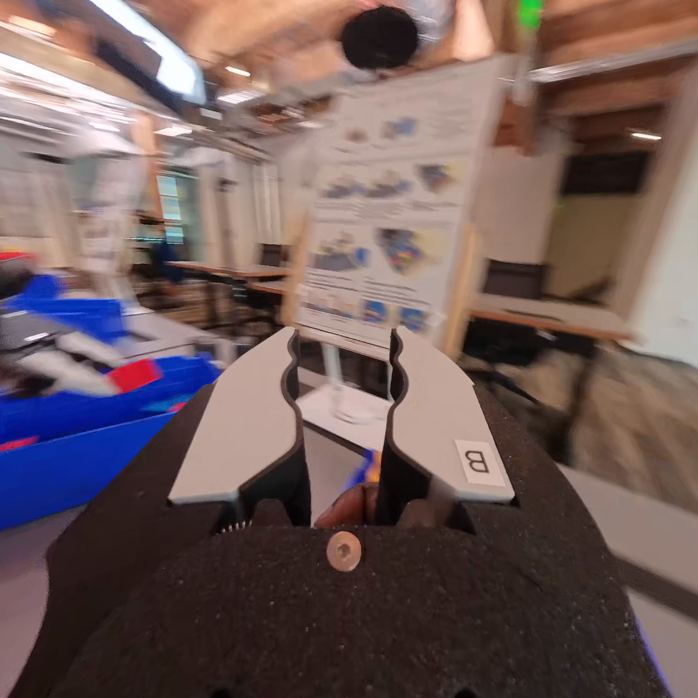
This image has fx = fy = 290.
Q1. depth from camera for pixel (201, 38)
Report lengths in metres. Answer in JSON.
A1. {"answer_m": 3.45}

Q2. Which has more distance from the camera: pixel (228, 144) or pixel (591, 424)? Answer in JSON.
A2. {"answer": "pixel (228, 144)"}

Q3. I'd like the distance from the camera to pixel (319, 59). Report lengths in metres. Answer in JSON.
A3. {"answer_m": 2.96}

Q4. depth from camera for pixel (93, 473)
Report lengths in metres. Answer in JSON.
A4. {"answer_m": 0.35}

